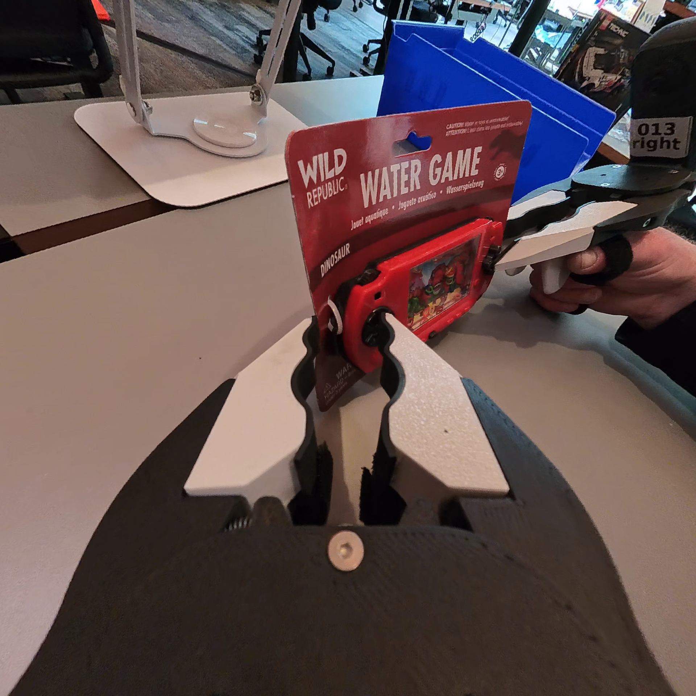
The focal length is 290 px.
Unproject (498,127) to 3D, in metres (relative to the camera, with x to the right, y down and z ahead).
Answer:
(0.085, -0.124, 0.164)

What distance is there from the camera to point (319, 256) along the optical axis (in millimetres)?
126

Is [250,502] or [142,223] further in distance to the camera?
[142,223]

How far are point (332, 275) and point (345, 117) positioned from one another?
16.45 inches

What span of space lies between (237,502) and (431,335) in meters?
0.164

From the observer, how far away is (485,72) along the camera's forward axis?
481 millimetres

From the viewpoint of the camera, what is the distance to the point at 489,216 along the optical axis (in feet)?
0.650

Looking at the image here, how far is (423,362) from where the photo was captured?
0.100 meters

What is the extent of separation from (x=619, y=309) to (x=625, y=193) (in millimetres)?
111

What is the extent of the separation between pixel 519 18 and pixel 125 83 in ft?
18.753

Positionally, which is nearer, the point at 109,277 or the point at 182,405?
the point at 182,405

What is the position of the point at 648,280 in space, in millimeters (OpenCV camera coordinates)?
(249, -56, 242)

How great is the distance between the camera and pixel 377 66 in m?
2.500

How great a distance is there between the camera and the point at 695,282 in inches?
9.42

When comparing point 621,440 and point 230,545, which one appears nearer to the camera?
point 230,545

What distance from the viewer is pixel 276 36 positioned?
29.1 centimetres

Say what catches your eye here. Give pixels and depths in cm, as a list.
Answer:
- blue plastic bin (470,94): 35.3 cm
- white plate (181,151): 28.2 cm
- grey table (151,339): 18.4 cm
- red backing card (406,181): 14.3 cm

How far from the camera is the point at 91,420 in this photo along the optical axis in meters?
0.154
